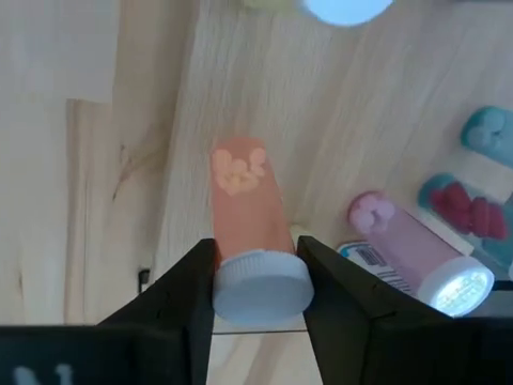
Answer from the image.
As the crow flies, the bottle located at (448, 278) to the white cap located at (263, 293) is 8.4 cm.
The estimated width of the white cap located at (263, 293) is 2.4 cm.
Width-wise, the bottle located at (448, 278) comes in at 2.3 cm.
